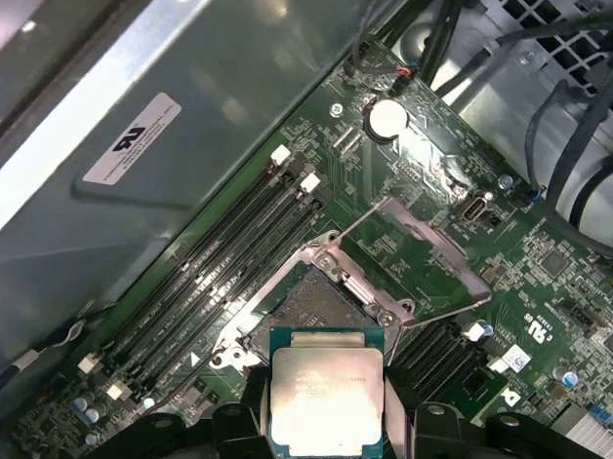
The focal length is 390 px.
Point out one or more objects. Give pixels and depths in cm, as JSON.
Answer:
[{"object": "cpu", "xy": [327, 393], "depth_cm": 14.7}]

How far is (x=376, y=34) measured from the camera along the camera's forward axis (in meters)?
0.226

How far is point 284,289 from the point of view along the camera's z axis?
214 mm

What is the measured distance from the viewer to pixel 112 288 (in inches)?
8.25

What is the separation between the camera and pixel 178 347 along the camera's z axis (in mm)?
214

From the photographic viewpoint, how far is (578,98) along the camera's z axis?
0.738 ft

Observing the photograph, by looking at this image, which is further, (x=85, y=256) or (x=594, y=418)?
(x=594, y=418)

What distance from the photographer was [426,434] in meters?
0.097

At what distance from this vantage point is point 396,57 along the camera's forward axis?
0.213 m

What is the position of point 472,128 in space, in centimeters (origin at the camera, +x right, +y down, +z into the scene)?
(9.8, -6.0, 22.8)

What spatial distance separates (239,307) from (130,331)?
6.3 cm

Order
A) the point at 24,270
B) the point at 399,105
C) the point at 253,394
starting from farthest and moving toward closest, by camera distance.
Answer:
the point at 399,105 → the point at 253,394 → the point at 24,270

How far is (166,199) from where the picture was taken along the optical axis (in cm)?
15.9

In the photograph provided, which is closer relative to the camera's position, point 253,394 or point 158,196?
point 253,394

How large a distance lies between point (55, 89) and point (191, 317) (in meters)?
0.168

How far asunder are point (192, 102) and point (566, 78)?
0.723ft

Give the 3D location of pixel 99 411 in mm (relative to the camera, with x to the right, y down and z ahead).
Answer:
(-118, 104, 215)

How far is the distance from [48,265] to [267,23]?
10.0 centimetres
